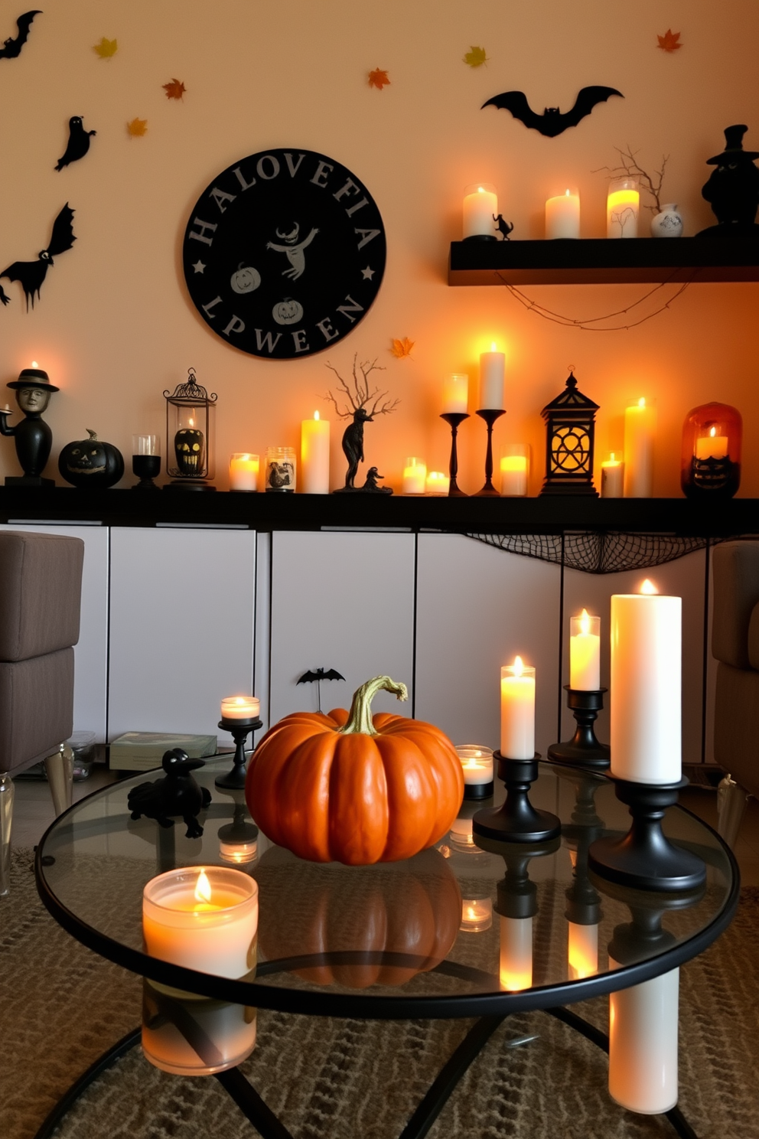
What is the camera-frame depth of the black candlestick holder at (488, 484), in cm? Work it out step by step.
Edges: (491, 409), (488, 496)
True size across the view ≈ 27.9 cm
Size in the image = sqrt((491 - 488)^2 + (496 - 409)^2) = 87 px
Focal length ≈ 800 px
Distance from the camera = focal length * true size / size in the image = 800 * 27.9 / 87 = 256.6 cm
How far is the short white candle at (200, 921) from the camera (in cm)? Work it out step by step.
Edges: (142, 921), (257, 921)
True size across the view ≈ 8.4 cm
Size in the image = 257 - 142 = 115 px
Distance from the camera = focal length * true size / size in the image = 800 * 8.4 / 115 = 58.4 cm
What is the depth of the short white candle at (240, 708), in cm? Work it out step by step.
Edges: (220, 707), (260, 707)
True size across the view ≈ 5.9 cm
Size in the image = 260 - 220 = 40 px
Distance from the camera = focal length * true size / size in the image = 800 * 5.9 / 40 = 118.0 cm
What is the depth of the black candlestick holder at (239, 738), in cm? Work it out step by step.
Edges: (240, 719), (236, 789)
True size across the view ≈ 9.9 cm
Size in the image = sqrt((240 - 236)^2 + (789 - 719)^2) = 70 px
Distance from the camera = focal length * true size / size in the image = 800 * 9.9 / 70 = 113.1 cm
